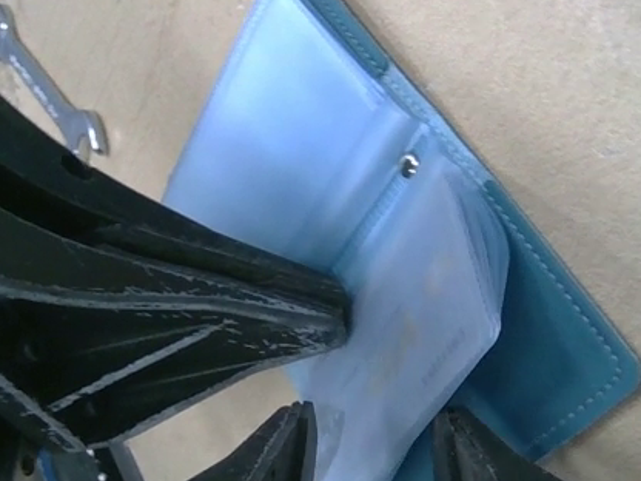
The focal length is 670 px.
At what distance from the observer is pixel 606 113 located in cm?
13.8

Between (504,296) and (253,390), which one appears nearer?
(504,296)

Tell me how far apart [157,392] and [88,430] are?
0.067ft

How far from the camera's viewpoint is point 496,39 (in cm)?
15.8

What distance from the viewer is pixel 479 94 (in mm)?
163

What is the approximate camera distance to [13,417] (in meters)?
0.17

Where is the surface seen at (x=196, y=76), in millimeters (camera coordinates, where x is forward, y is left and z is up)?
(263, 47, 62)

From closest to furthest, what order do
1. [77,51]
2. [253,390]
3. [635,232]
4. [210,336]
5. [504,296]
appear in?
[635,232] → [504,296] → [210,336] → [253,390] → [77,51]

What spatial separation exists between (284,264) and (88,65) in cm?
20.3

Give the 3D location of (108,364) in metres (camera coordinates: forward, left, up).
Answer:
(0.176, 0.054, -0.032)

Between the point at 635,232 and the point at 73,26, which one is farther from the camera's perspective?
the point at 73,26

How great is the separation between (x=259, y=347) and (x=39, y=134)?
3.05 inches

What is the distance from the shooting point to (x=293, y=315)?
0.593 ft

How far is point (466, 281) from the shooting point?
147 mm

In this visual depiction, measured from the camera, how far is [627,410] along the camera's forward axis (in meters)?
0.14

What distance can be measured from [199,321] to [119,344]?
0.02 m

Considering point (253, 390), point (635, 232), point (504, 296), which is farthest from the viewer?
point (253, 390)

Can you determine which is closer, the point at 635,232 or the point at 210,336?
the point at 635,232

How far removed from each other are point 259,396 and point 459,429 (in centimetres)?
13.5

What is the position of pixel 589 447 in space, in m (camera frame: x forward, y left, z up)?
(0.144, -0.061, -0.047)

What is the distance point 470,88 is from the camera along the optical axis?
0.17m

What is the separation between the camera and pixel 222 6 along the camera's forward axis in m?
0.25

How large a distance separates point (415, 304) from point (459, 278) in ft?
0.06
